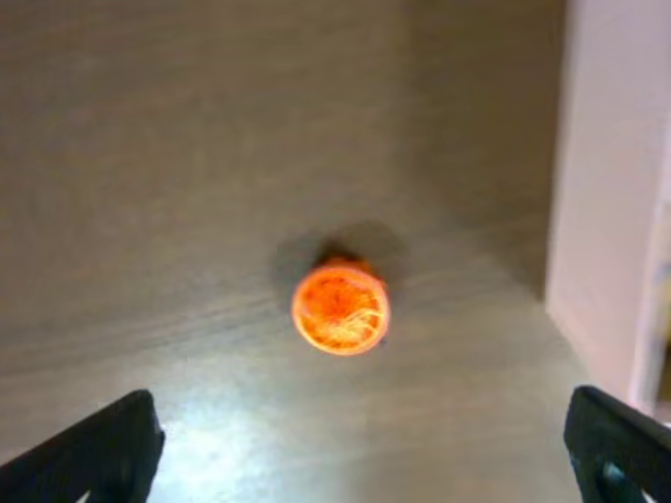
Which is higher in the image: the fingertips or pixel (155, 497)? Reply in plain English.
The fingertips are higher in the image.
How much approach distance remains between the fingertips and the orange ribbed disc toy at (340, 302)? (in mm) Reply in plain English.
To be level with the orange ribbed disc toy at (340, 302), the gripper must still advance 133mm.
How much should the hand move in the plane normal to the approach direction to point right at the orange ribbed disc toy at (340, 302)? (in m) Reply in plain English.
In the end effector's frame, pointing the fingers straight at the orange ribbed disc toy at (340, 302) calls for a shift of 0.014m to the left and 0.057m down.
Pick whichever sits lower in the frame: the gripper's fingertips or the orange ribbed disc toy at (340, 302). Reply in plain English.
In the frame, the gripper's fingertips appear lower than the orange ribbed disc toy at (340, 302).
